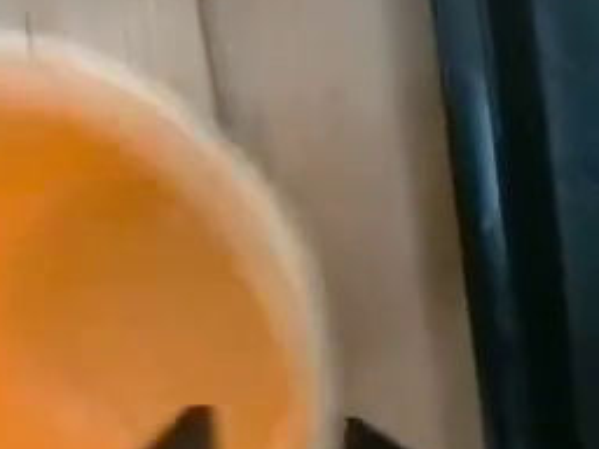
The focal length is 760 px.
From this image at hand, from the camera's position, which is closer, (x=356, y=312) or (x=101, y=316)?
(x=101, y=316)

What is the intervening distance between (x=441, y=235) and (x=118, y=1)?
86 mm

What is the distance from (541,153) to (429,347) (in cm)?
4.6

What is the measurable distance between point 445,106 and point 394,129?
0.012 m

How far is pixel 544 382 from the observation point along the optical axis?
0.518 ft

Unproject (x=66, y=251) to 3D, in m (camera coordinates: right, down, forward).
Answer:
(-0.039, 0.004, 0.124)

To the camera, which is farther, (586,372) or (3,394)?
(586,372)

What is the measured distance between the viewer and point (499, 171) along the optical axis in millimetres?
157

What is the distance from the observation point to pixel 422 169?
0.166 m

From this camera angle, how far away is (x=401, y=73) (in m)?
0.166

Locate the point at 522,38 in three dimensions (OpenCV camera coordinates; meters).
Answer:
(0.042, -0.035, 0.158)

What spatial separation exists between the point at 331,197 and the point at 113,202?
0.058 meters

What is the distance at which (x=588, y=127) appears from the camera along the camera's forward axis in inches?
6.38

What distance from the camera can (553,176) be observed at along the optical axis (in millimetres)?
161

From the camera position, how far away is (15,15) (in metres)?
0.169

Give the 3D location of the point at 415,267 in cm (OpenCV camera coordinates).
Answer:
(2.4, 1.0, 16.7)

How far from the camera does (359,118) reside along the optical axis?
16.7 centimetres

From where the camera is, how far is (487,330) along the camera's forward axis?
15.7cm

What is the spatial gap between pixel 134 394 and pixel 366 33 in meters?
0.089

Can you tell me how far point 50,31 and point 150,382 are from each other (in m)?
0.087

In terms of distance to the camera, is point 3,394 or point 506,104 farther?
point 506,104
